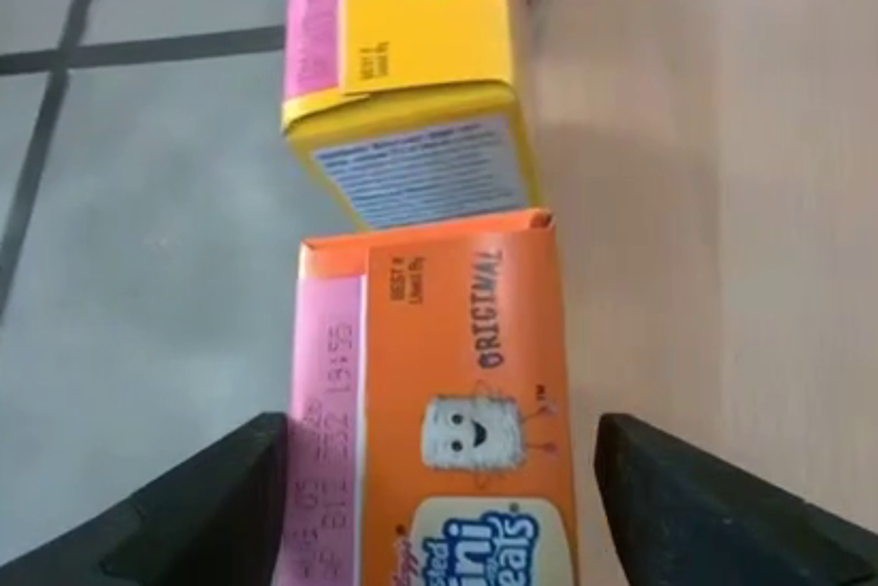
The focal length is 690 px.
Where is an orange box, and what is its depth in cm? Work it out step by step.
Pixel: (440, 469)
Endpoints: (288, 456), (570, 456)
Apparent span = 570 − 288 = 282 px
Actual span ≈ 3.9 cm
Depth = focal length × actual span ÷ apparent span = 690 × 3.9 ÷ 282 = 9.5 cm
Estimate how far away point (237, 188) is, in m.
1.523
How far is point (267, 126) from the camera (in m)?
1.546
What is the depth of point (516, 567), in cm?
8.4
